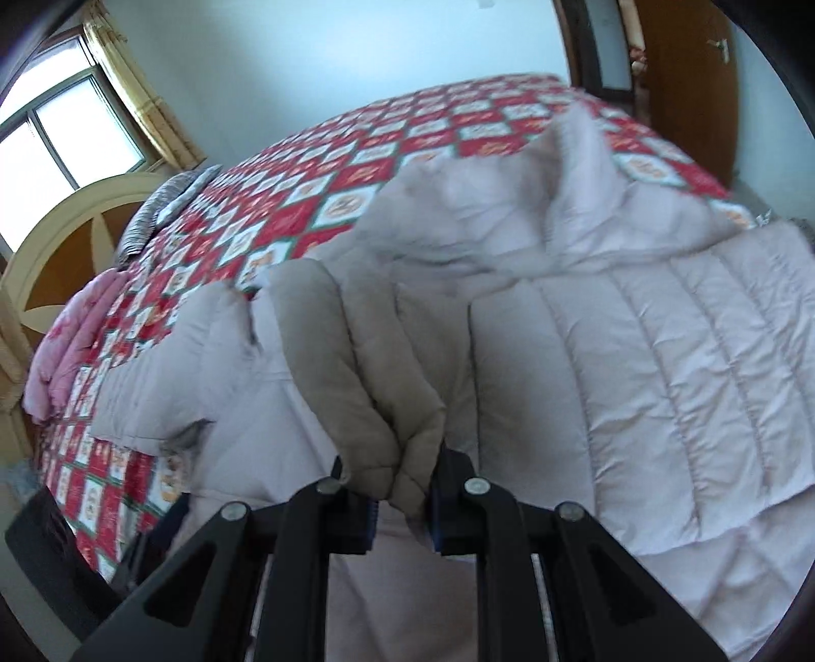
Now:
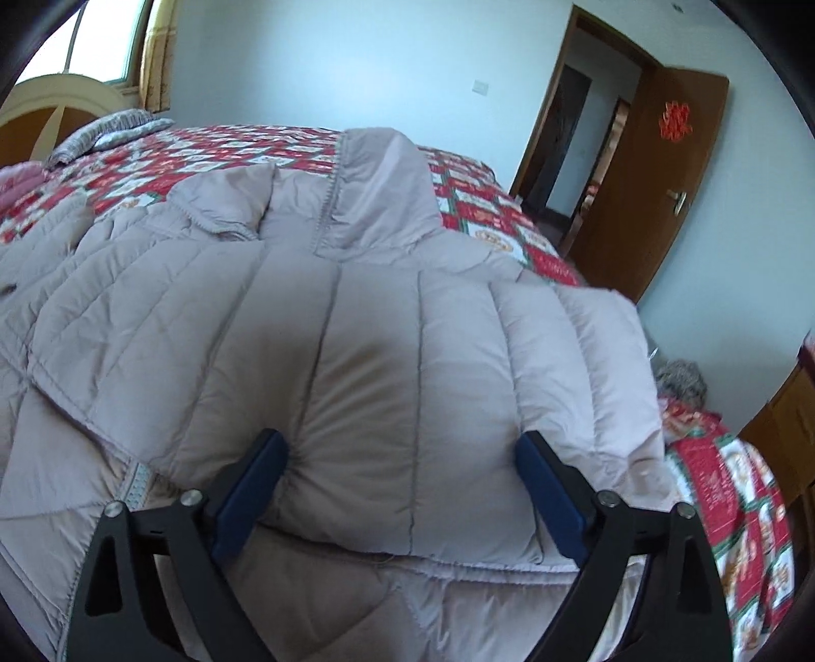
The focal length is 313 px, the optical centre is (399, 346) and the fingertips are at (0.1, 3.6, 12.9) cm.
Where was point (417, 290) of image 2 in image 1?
[686, 287]
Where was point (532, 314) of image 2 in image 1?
[759, 273]
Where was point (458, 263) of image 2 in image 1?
[665, 222]
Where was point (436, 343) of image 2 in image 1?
[729, 339]
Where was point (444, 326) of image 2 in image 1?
[726, 319]
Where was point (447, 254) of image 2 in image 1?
[655, 217]
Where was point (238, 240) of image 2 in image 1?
[479, 268]
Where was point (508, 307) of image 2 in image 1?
[741, 270]
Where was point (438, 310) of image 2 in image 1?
[714, 305]
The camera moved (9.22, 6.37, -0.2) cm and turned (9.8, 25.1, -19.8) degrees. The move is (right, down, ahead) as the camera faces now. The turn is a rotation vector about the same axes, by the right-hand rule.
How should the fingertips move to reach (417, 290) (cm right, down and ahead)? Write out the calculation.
Same point in image 1: (686, 287)
Lens distortion: large, but it has little effect on this depth
Without the rotation = (686, 287) rotated by (-9.8, -25.1, 19.8) degrees = (494, 406)
Shift in y = 406 - 290 = 116 px
Pixels from centre = 406 - 346 = 60 px
Depth = (focal length × move down - pixels from centre × move ahead) / shift = (313 × 6.37 - 60 × (-0.2)) / 116 = (1993.81 - (-12)) / 116 = 2005.81 / 116 = 17.3 cm
Right of the camera = (x - centre x) × depth / focal length = (417 - 399) × 17.3 / 313 = 1.0 cm
Down from the camera = (y - centre y) × depth / focal length = (290 - 346) × 17.3 / 313 = -3.1 cm
Offset = (right, down, depth) - fingertips = (1.0, -3.1, 17.3) - (0.1, 3.6, 12.9) = (0.9, -6.7, 4.4) cm
Would closing now pinch that exact spot? no
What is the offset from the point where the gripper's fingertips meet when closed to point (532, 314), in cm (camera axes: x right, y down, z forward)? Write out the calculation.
Same point in image 1: (759, 273)
Lens distortion: too large to triangulate
Depth ≈ 16.4 cm
Right of the camera ≈ 7.5 cm
Down from the camera ≈ -1.8 cm
Offset = (right, down, depth) - fingertips = (7.5, -1.8, 16.4) - (0.1, 3.6, 12.9) = (7.4, -5.4, 3.5) cm
Would closing now pinch that exact spot? no
